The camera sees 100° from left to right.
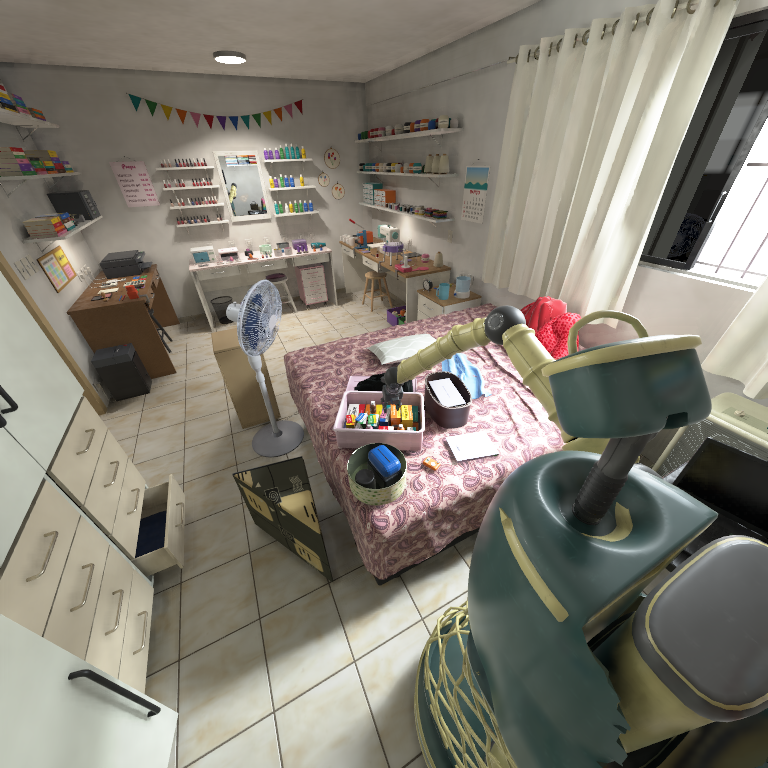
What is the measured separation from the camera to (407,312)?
3.381 metres

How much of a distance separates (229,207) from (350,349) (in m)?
2.883

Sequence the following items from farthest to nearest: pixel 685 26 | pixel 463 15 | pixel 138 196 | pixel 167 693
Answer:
pixel 138 196, pixel 463 15, pixel 685 26, pixel 167 693

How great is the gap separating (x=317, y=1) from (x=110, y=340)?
289.5cm

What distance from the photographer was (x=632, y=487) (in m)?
0.537

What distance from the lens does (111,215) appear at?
342.3 centimetres

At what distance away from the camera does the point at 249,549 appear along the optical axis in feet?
5.702

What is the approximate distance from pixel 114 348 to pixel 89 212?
1426 mm

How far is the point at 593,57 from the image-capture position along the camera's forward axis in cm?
165.5

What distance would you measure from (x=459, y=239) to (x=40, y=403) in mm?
3150

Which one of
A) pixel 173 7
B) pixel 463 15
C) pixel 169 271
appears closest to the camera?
pixel 173 7

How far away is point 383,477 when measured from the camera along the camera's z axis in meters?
1.277

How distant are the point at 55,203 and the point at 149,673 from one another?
3.843 m

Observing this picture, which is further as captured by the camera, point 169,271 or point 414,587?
point 169,271

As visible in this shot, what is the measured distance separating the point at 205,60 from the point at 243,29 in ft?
3.187

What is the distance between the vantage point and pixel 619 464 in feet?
1.468

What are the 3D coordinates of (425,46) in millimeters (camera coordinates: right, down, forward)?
(340, -2765, 2622)

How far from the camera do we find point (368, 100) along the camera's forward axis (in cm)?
384.6

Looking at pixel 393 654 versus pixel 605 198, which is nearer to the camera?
pixel 393 654

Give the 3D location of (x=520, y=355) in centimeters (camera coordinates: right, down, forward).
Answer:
(36.8, -7.7, 86.3)

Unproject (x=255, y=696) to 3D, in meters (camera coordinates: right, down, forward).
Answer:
(-0.505, 1.229, 1.258)

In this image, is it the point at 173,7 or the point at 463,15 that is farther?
the point at 463,15

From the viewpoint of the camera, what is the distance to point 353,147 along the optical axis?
409.9 centimetres
